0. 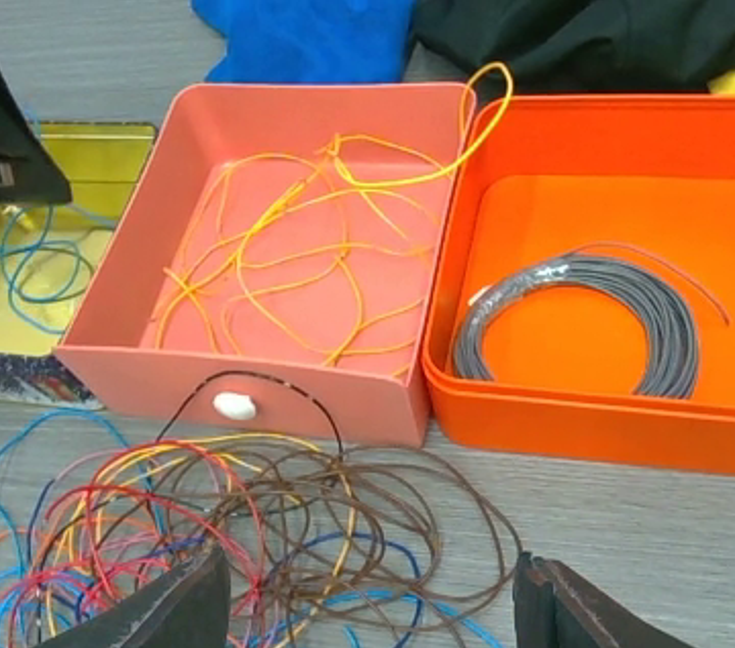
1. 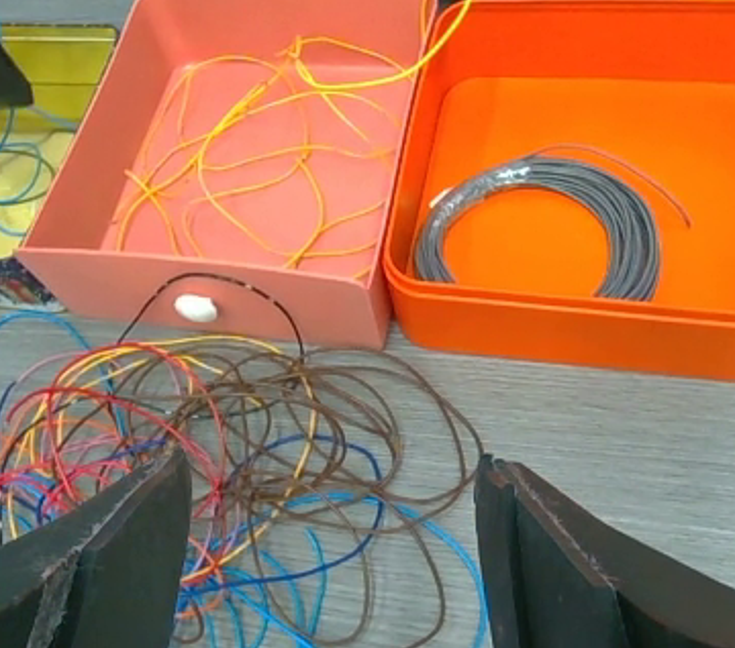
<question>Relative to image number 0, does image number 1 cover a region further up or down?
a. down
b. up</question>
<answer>a. down</answer>
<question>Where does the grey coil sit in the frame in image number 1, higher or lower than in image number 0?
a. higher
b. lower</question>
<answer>a. higher</answer>
